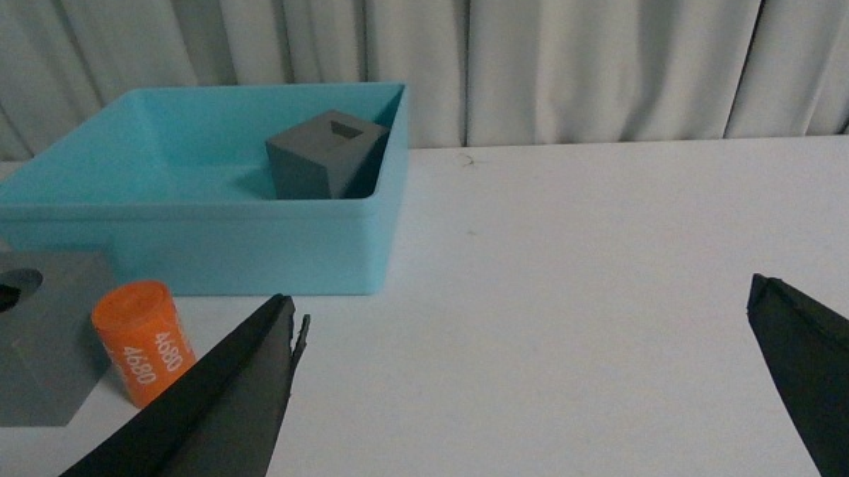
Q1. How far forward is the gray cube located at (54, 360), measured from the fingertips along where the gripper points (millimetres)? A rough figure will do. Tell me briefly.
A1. I'd say 183 mm.

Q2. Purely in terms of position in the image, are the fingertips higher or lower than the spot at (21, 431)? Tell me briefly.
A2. The fingertips are higher in the image.

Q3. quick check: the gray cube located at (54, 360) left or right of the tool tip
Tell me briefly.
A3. Left, no doubt.

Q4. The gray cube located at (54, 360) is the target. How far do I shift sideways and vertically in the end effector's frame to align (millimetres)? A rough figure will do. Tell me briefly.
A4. You'd move 275 mm left and 225 mm down.

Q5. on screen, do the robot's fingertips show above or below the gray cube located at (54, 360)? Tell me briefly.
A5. The robot's fingertips appear above the gray cube located at (54, 360) in the photo.

